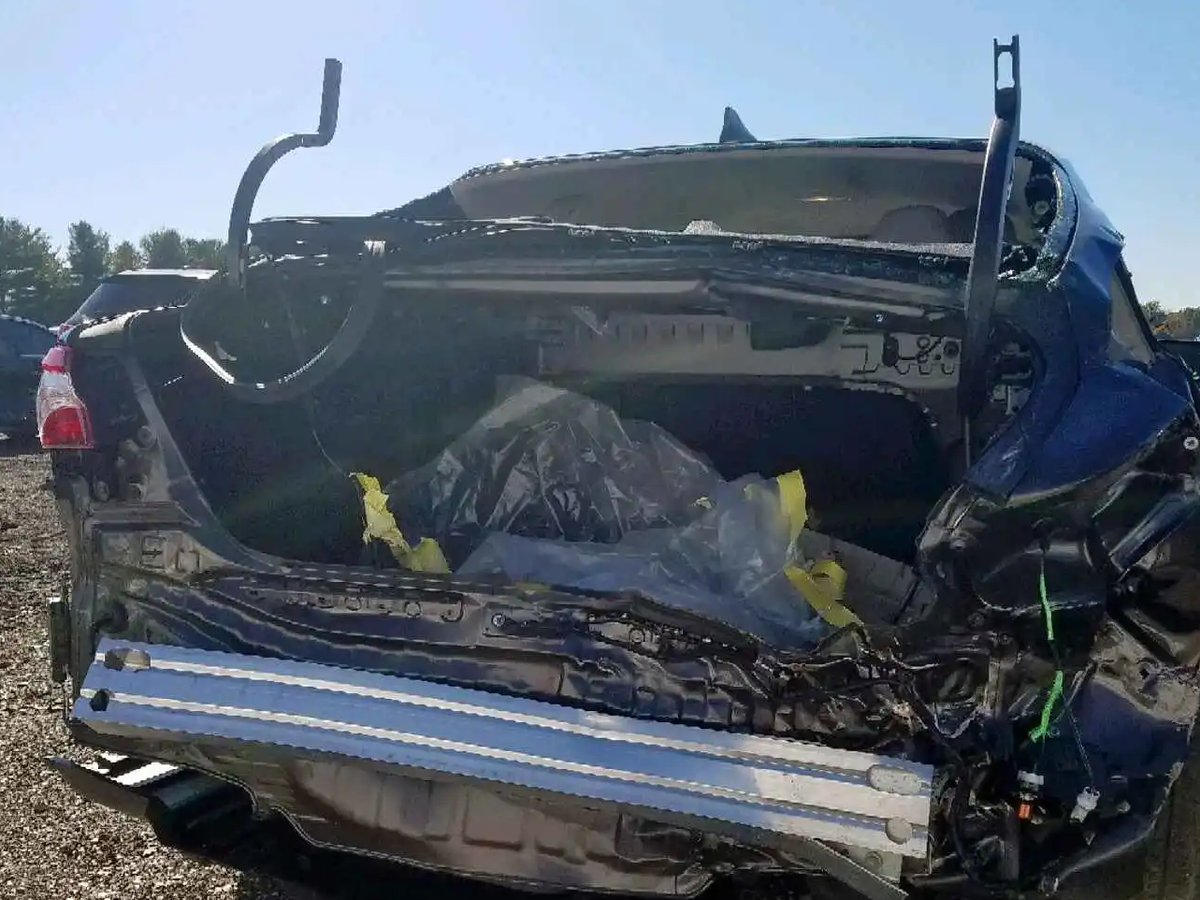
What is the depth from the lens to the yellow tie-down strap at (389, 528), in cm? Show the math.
Edge pixels: (352, 473), (448, 573)
True span parallel to the image plane ≈ 33.4 cm
Span in pixels = √((448 − 352)² + (573 − 473)²) = 139 px
Focal length ≈ 1110 px
Depth = focal length × true span ÷ span in pixels = 1110 × 33.4 ÷ 139 = 266.7 cm
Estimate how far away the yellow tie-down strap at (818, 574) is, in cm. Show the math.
Edge pixels: (775, 477), (842, 628)
True span parallel to the image plane ≈ 37.9 cm
Span in pixels = √((842 − 775)² + (628 − 477)²) = 165 px
Depth = focal length × true span ÷ span in pixels = 1110 × 37.9 ÷ 165 = 255.0 cm
